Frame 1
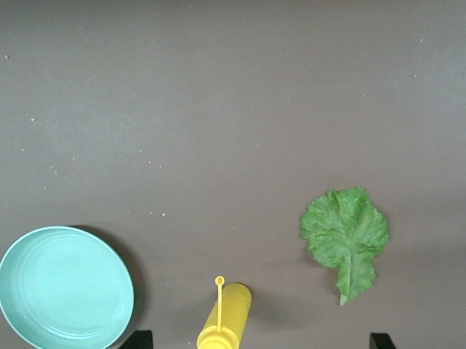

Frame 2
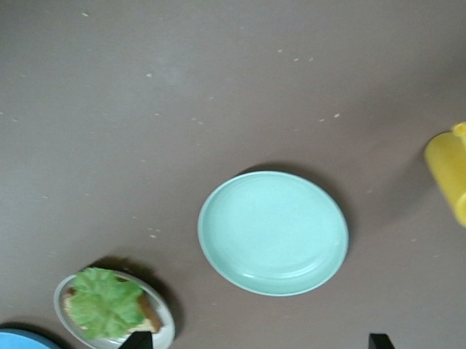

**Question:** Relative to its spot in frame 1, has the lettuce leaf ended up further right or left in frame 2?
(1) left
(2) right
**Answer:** 1

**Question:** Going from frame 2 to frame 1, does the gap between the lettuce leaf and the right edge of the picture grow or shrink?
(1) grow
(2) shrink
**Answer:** 2

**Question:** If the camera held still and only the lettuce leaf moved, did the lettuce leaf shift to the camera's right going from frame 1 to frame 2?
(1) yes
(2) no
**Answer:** 2

